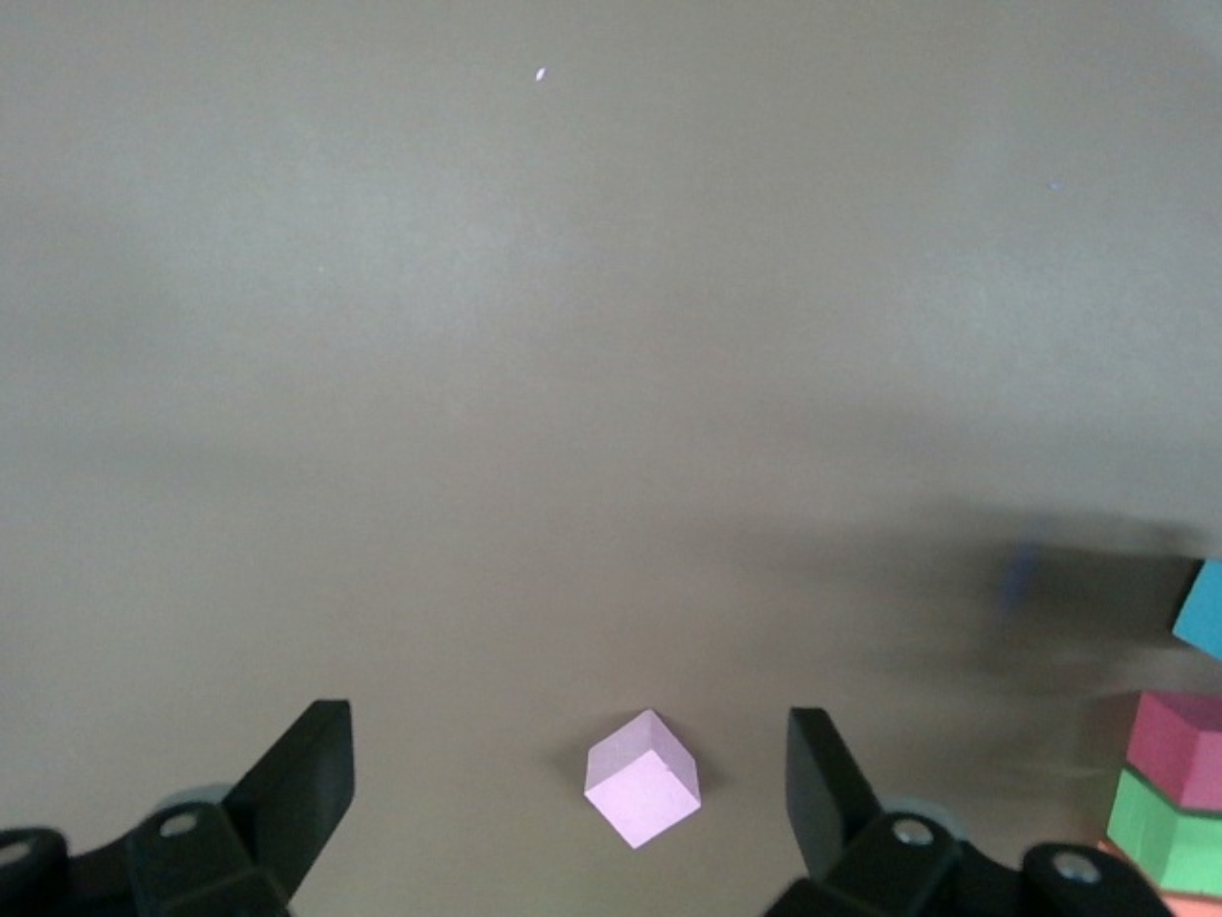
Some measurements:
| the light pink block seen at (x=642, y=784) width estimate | 3.0 inches |
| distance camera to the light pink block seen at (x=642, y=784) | 21.2 inches |
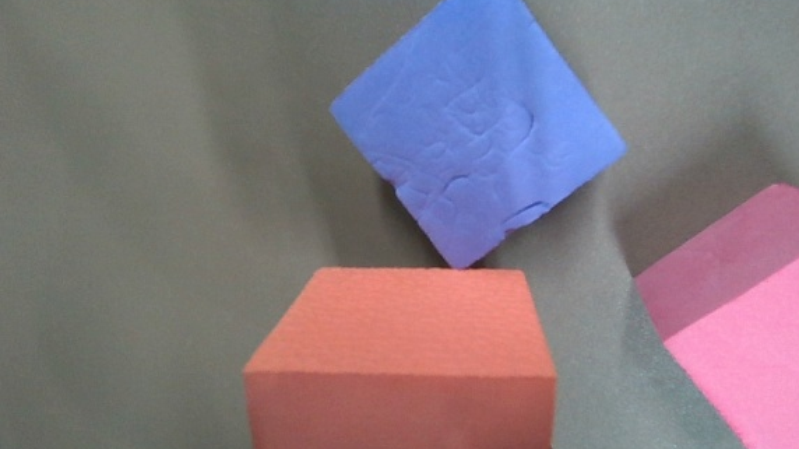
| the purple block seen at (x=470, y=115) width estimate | 2.2 inches |
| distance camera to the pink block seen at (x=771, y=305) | 5.5 inches |
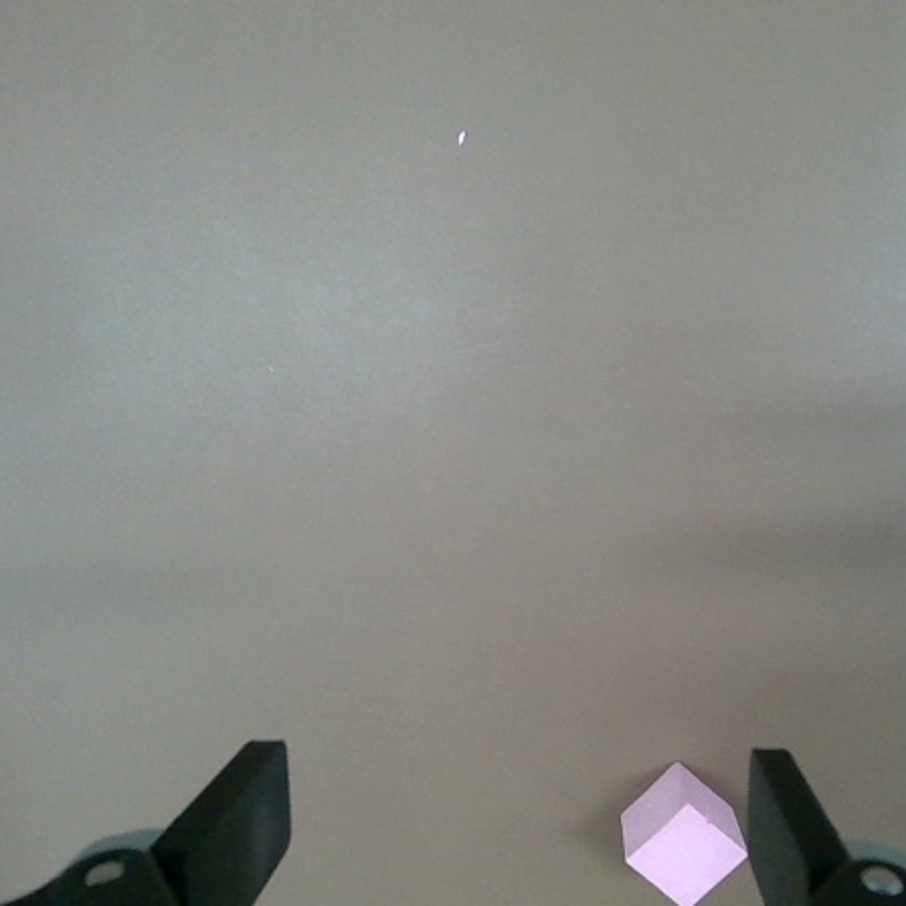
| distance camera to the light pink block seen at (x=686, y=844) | 21.5 inches |
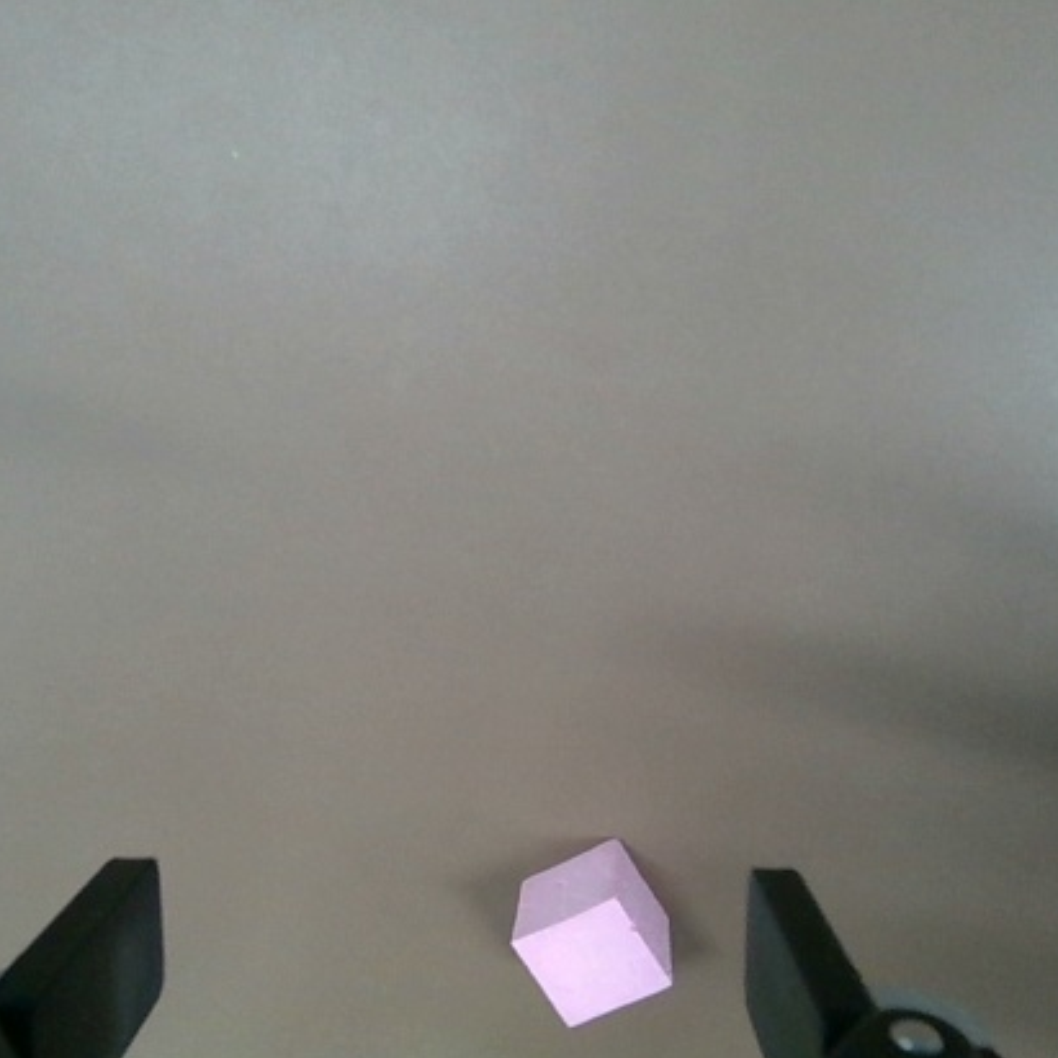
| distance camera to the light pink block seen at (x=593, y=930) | 20.2 inches |
